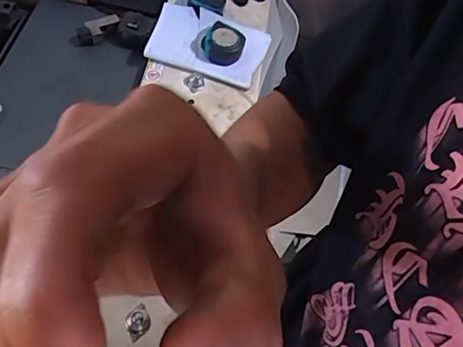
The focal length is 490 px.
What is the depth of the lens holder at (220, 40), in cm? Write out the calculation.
Edges: (203, 36), (241, 54)
Physical size ≈ 7.9 cm
Size in pixels = √((241 - 203)² + (54 - 36)²) = 42 px
Depth = focal length · physical size / size in pixels = 490 · 7.9 / 42 = 92.2 cm
